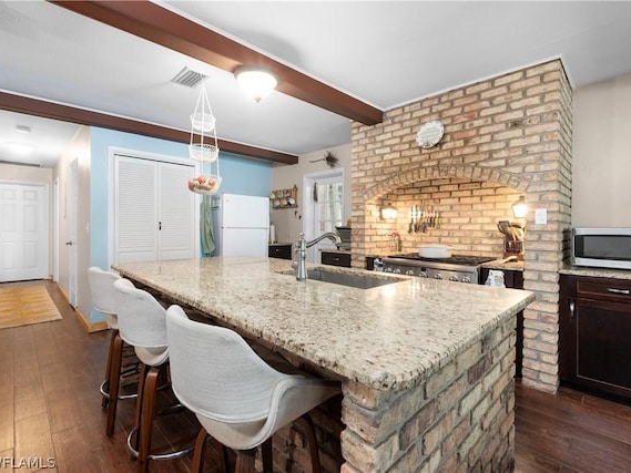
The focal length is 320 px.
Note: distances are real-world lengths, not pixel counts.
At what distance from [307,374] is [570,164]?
9.63 ft

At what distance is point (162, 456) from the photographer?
5.11 feet

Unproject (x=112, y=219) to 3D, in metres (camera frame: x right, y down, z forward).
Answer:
(-2.41, -0.20, 4.01)

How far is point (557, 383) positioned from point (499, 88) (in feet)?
7.74

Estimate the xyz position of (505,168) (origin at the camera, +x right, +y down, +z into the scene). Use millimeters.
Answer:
(1547, -550, 2568)

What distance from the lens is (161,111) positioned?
3690 mm

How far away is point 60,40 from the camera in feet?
7.55

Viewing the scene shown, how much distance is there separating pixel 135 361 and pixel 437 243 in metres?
3.20

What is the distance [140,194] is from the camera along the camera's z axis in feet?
13.9

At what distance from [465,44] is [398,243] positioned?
7.33 ft

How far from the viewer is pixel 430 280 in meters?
1.76

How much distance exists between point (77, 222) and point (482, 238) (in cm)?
509

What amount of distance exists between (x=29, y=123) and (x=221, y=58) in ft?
11.1

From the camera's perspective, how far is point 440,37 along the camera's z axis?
7.00ft

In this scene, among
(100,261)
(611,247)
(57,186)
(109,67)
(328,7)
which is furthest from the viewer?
(57,186)

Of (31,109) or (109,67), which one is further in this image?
(31,109)

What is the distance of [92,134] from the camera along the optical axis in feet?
12.6

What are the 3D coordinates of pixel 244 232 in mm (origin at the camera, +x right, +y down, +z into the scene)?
(-1101, -68, 5161)

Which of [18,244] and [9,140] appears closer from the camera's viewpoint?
[9,140]

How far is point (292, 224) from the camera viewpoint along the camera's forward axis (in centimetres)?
592

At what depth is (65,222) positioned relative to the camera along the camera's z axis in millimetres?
5387

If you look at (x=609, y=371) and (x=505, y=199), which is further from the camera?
(x=505, y=199)

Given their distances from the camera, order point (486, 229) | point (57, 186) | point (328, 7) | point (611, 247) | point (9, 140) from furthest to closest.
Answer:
1. point (57, 186)
2. point (9, 140)
3. point (486, 229)
4. point (611, 247)
5. point (328, 7)
